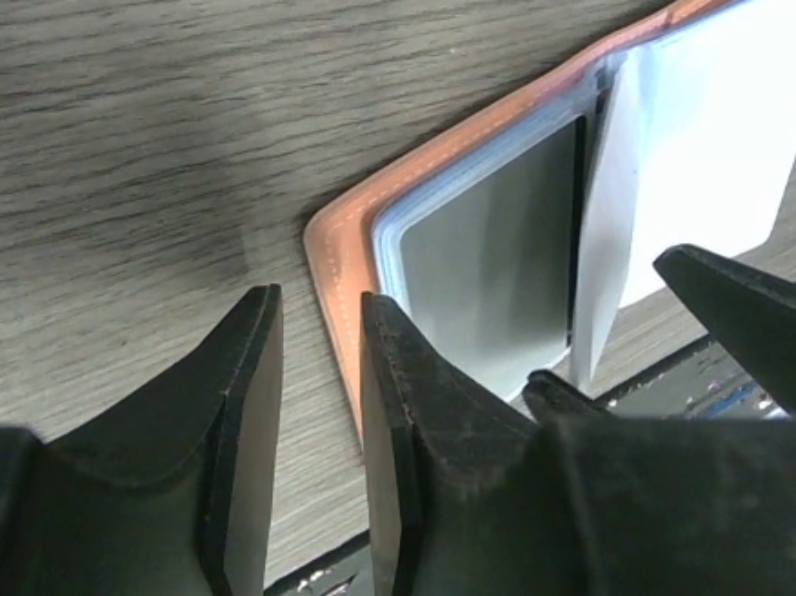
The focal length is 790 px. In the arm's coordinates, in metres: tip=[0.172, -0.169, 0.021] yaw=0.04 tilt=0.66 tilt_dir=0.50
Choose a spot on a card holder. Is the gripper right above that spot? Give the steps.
Card holder: pixel (537, 117)
Going straight down, the gripper lands at: (281, 271)
Gap right in the picture ≈ 0.062 m
Gap up in the picture ≈ 0.019 m
Picture right, in the arm's axes = (cos(yaw), sin(yaw)) = (cos(0.04), sin(0.04)) = (0.999, 0.040)
Picture up, in the arm's axes = (-sin(yaw), cos(yaw)) = (-0.040, 0.999)
Move = gap right × picture right + gap up × picture up = 0.062 × (0.999, 0.040) + 0.019 × (-0.040, 0.999) = (0.061, 0.021) m
New position = tip + move = (0.172, -0.169) + (0.061, 0.021) = (0.233, -0.148) m
Distance to move = √(0.061² + 0.021²) = 0.065 m
Lined up (within 0.02 m)? 0.065 ≥ 0.02, so no
